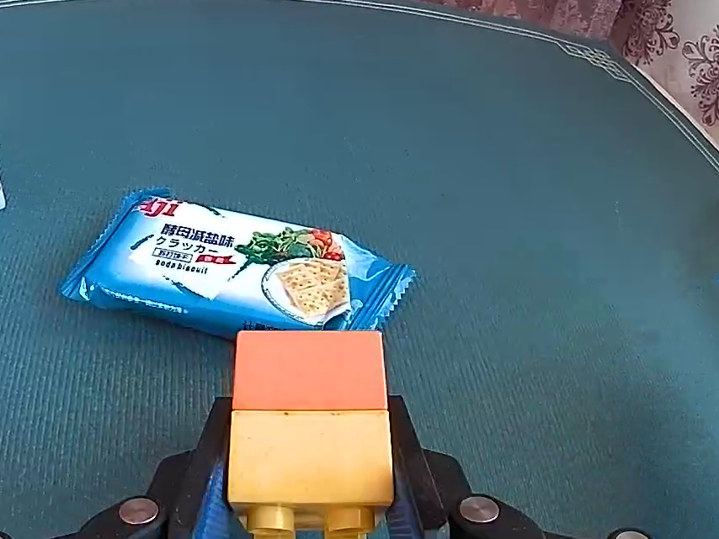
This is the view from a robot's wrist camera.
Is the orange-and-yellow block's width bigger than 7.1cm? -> No.
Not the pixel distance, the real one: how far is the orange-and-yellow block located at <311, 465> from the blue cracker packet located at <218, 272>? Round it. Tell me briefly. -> Roughly 8cm in a straight line.
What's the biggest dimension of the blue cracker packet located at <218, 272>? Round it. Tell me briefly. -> 10cm.
